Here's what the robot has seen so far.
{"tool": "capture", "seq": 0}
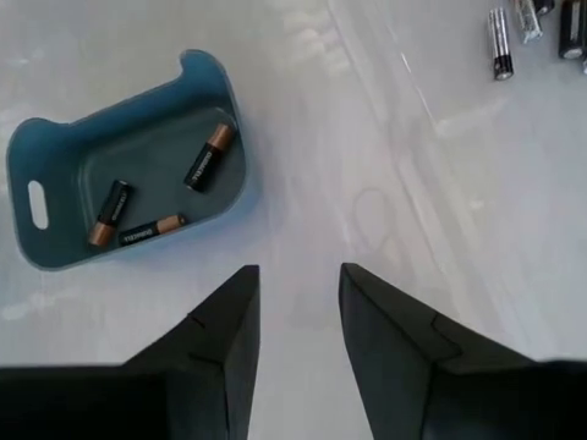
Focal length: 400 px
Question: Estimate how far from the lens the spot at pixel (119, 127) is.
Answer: About 27.7 cm.

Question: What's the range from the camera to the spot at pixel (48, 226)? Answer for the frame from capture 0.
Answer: About 25.2 cm.

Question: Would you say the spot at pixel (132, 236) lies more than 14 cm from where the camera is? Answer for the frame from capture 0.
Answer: Yep.

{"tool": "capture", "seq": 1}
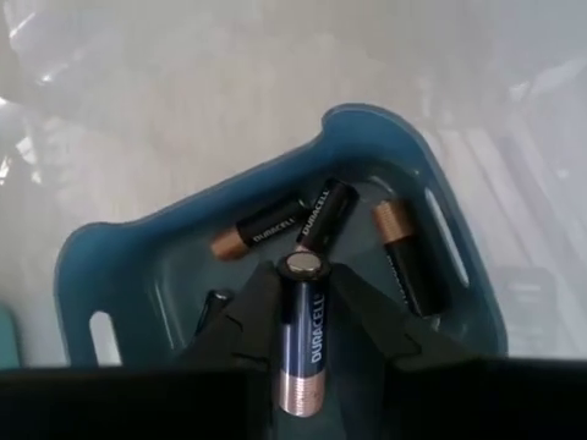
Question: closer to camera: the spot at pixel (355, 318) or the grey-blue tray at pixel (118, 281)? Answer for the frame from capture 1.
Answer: The spot at pixel (355, 318).

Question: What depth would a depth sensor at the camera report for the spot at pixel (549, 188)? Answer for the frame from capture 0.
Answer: About 24.1 cm.

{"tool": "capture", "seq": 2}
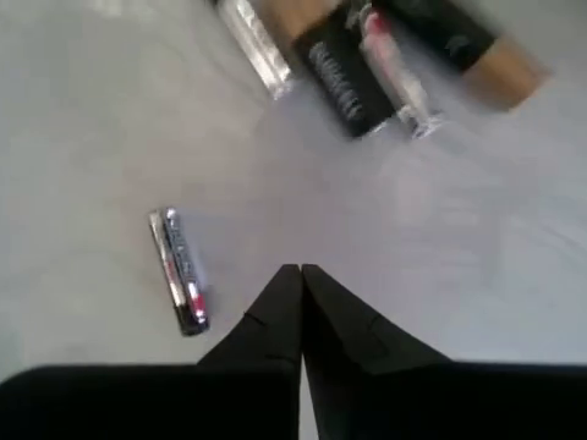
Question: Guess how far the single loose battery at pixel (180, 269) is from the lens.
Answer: About 13.4 cm.

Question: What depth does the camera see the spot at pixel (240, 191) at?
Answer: About 12.8 cm.

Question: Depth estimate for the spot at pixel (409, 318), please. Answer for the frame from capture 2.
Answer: About 13.2 cm.

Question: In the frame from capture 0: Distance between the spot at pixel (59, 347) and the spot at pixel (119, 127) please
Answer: About 16.9 cm.

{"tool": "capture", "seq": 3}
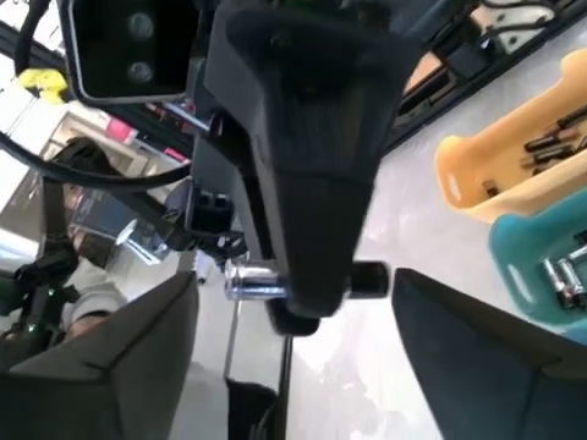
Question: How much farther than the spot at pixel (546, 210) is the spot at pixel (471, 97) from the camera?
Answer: About 19.2 cm.

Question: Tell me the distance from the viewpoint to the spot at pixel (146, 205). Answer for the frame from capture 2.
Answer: About 13.1 cm.

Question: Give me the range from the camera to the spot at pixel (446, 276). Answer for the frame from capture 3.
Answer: About 43.5 cm.

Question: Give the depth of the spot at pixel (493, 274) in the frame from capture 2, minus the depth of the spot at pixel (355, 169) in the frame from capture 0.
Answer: -13.5 cm.

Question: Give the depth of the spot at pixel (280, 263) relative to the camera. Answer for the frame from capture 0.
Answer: About 26.2 cm.

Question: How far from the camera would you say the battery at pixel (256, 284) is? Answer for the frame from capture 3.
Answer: About 10.2 cm.

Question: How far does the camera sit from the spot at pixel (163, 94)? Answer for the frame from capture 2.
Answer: About 12.4 cm.

